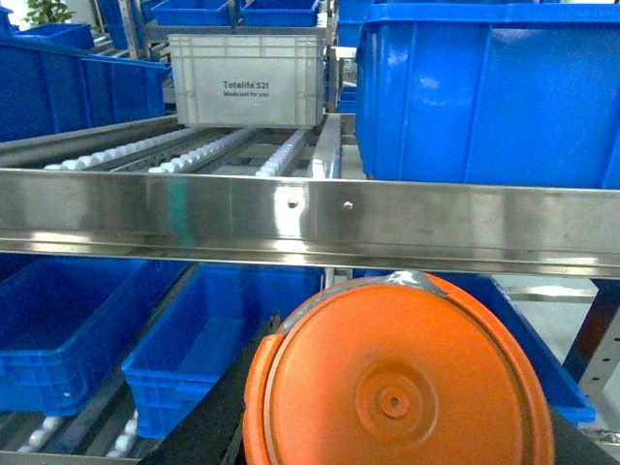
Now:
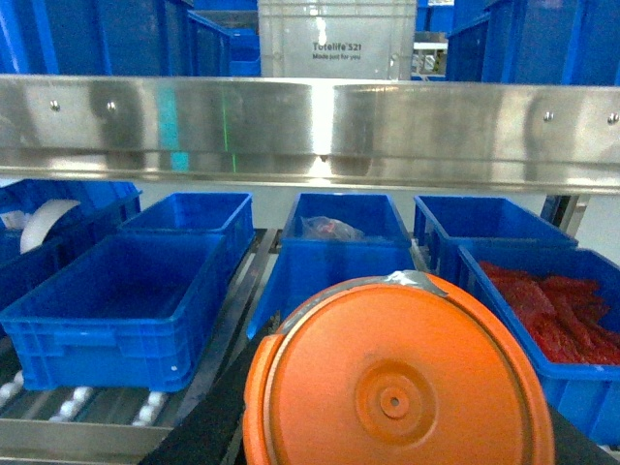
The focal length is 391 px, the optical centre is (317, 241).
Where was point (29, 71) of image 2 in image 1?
out of view
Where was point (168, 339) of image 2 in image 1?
[58, 368]
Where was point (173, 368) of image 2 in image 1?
[66, 394]
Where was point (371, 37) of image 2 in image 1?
[277, 76]
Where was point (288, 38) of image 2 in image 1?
[199, 77]
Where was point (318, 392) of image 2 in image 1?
moved
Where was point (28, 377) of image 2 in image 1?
out of view
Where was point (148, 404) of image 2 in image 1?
[42, 428]
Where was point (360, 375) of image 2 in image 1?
moved
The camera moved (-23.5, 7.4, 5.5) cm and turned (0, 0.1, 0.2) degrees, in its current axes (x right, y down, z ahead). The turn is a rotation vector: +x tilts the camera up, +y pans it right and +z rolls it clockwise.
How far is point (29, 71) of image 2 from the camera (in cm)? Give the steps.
Same point in image 1: out of view, so can't triangulate
Depth ≈ 38.1 cm
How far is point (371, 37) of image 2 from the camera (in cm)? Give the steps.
Same point in image 1: (277, 76)
Lens distortion: small
Corrected for the turn = (277, 76) rotated by (0, -0.1, -0.2) degrees = (276, 76)
Parallax in x = 276 - 371 = -95 px
Pixels from centre = 276 - 317 = -41 px
Depth = (focal length * move right - pixels from centre * move ahead) / parallax = (391 * (-23.5) - (-41) * 5.5) / (-95) = (-9188.5 - (-225.5)) / (-95) = -8963 / (-95) = 94.3 cm
